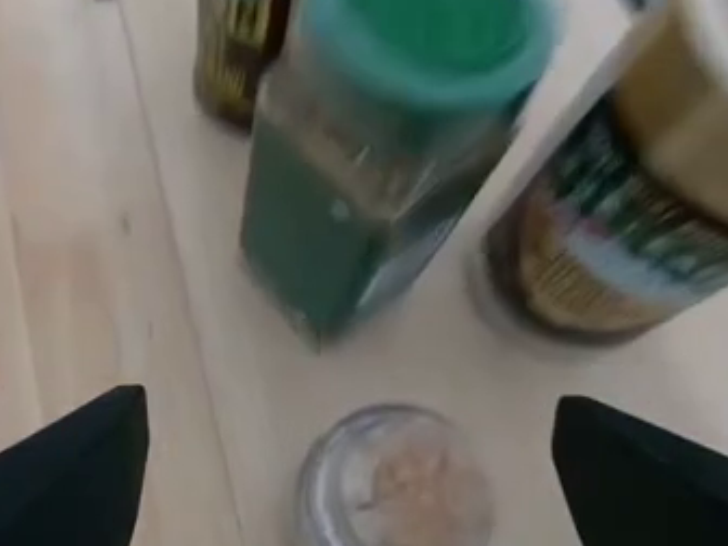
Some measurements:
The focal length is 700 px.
[request] Which is the more faraway one, the surface at (369, 310) or the surface at (367, 122)?
[reply] The surface at (369, 310)
[request] How much further from the camera does the surface at (200, 1) appear to be than the surface at (414, 96)? A rough figure will do.
[reply] Approx. 8 cm
[request] From the camera's point of view, how much farther is the surface at (193, 393) than the surface at (449, 495)? A rough figure will do.
[reply] Approx. 20 cm
[request] I want to know how far the surface at (631, 87) is from the camera. A rough figure will do.
[reply] Approx. 15 cm
[request] Please determine how far apart the surface at (449, 495) and the surface at (193, 393) are. A rough figure will do.
[reply] Approx. 22 cm
